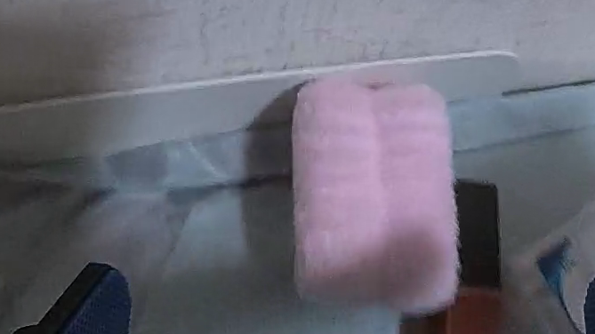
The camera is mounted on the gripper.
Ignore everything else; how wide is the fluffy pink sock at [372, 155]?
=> 0.053 m.
